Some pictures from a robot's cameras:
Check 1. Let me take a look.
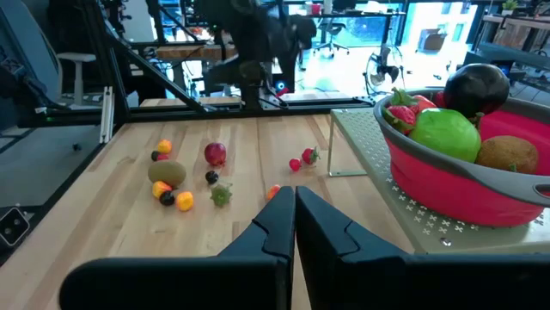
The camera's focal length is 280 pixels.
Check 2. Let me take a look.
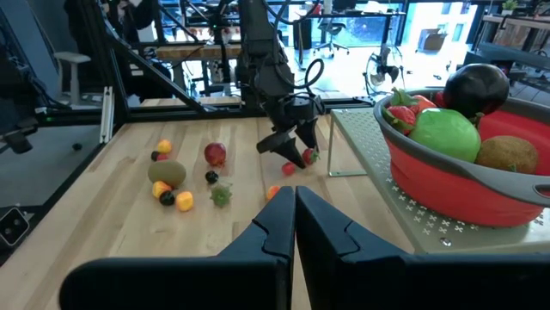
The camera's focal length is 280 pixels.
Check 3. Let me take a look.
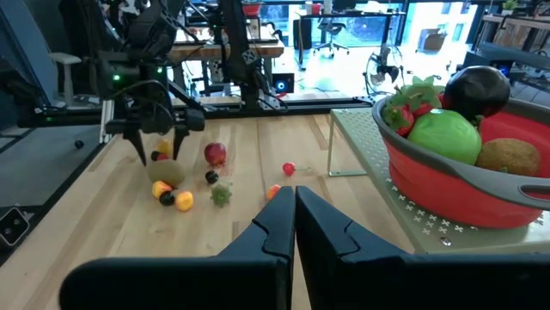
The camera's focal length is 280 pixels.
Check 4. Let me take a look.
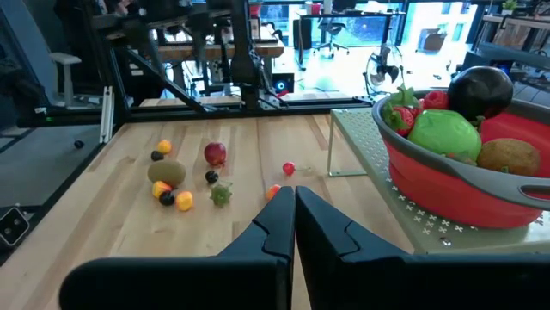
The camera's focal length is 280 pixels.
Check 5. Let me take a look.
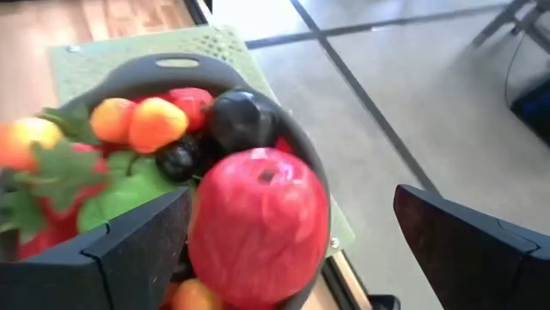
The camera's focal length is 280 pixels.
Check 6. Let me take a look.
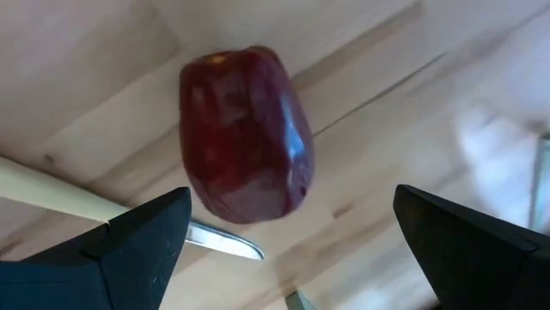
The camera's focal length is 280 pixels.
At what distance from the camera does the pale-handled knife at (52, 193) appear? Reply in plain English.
Depth: 15.0 centimetres.
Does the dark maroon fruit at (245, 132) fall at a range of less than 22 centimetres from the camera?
Yep
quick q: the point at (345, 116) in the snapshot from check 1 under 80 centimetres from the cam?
Yep
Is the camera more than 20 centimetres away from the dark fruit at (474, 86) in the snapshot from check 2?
Yep
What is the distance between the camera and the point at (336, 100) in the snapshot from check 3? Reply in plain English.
It's roughly 86.0 centimetres from the lens.
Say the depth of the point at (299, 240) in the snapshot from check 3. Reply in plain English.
Around 9.1 centimetres.
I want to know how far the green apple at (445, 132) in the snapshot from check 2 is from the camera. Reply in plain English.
25.5 centimetres, roughly.
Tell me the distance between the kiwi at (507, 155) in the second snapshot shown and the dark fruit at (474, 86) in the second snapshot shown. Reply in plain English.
I'd say 7.2 centimetres.
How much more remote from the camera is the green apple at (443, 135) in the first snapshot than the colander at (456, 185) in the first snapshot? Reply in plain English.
Close to 3.4 centimetres.
